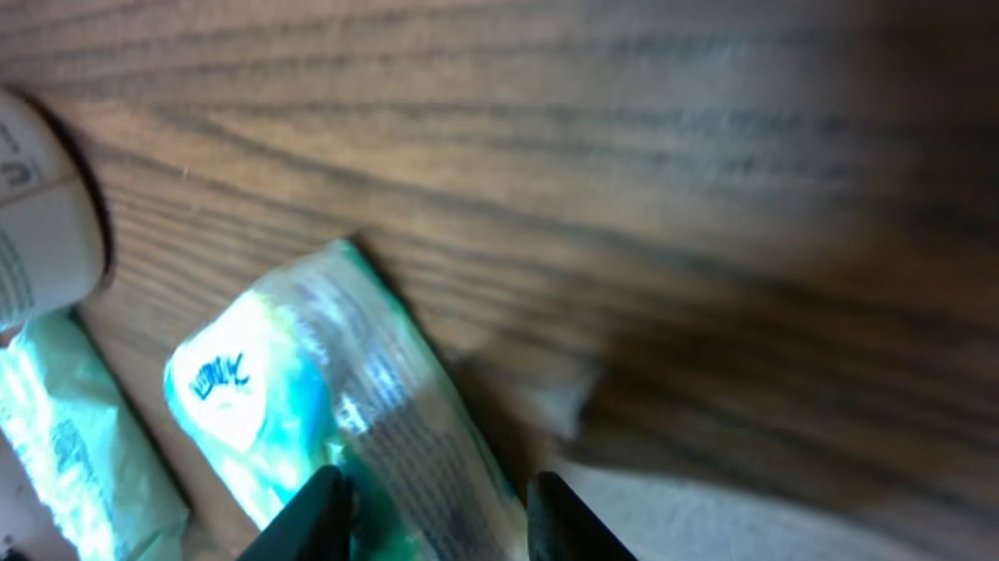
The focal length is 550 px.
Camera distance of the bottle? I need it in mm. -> 136 mm.
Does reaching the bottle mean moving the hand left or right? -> Left.
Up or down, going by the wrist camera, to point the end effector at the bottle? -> Up.
